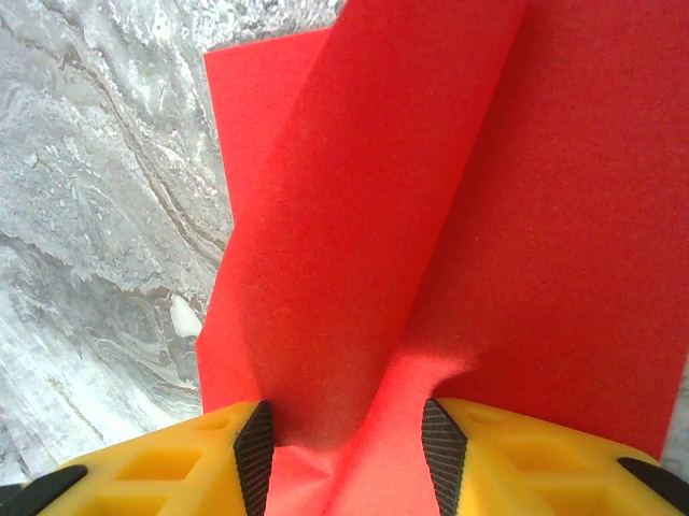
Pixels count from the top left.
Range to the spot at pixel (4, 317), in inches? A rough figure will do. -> 12 inches.
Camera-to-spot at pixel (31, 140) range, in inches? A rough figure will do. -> 7 inches.
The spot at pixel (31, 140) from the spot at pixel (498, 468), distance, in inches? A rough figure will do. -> 8 inches.
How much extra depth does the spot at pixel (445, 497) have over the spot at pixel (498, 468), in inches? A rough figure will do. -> 1 inch.
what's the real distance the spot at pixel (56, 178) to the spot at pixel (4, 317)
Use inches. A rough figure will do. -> 9 inches.
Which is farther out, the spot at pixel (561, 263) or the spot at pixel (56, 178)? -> The spot at pixel (56, 178).
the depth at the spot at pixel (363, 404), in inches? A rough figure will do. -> 4 inches.
